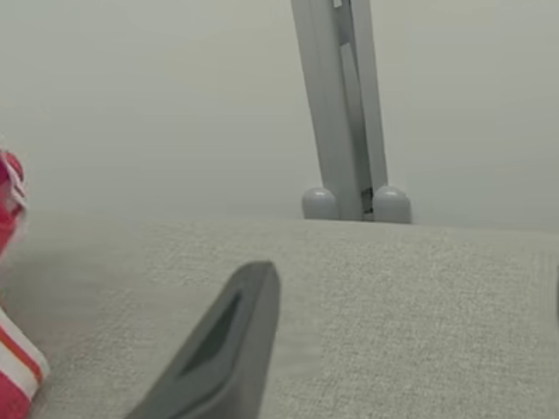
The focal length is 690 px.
[request] What is the depth value of point (x=325, y=376)? Report lengths in centimeters.
[reply] It's roughly 28.7 cm from the lens.
[request] I'd like to know how much farther point (x=371, y=215) is than point (x=411, y=366) from where the camera is. Report lengths in centimeters.
[reply] My estimate is 45.7 cm.
[request] Find the real distance, not the image one, between point (x=411, y=366) and point (x=404, y=129). Report lengths in centimeters.
[reply] roughly 41.4 cm
[request] Tell which is farther away: point (x=527, y=83) or point (x=243, y=387).
[reply] Point (x=527, y=83) is the farther one.
[request] How far away from the viewer does point (x=402, y=107) sit? Report lengths in centimeters.
[reply] Depth: 65.4 cm.
[request] Taking 100 cm as the threshold, is point (x=404, y=129) beyond it from the camera?
[reply] no
